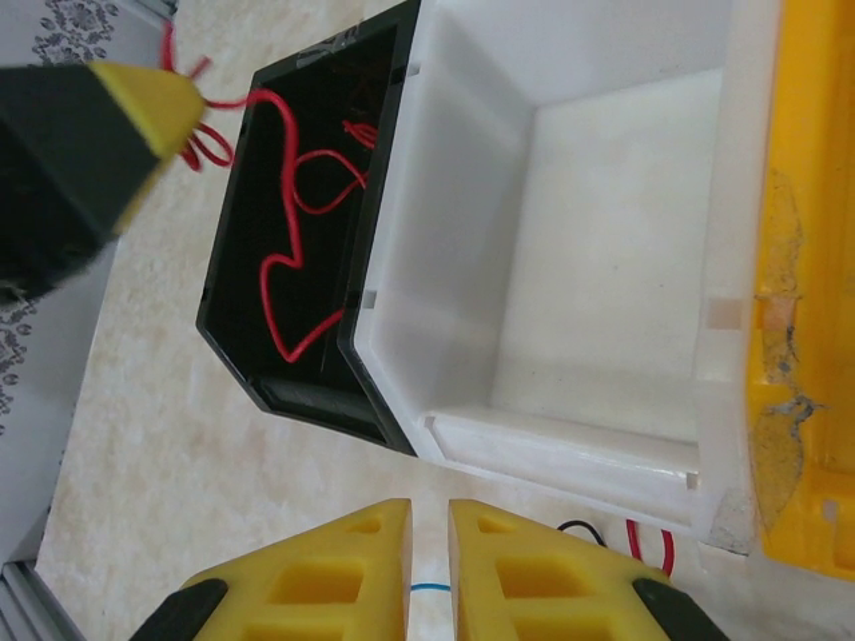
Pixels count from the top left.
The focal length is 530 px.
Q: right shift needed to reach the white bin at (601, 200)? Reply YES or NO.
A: YES.
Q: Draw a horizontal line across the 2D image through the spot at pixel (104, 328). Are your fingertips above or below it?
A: Below.
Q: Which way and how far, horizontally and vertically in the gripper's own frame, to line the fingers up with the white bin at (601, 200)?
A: Right by 7.3 cm / up by 2.4 cm.
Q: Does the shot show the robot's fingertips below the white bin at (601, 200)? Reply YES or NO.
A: YES.
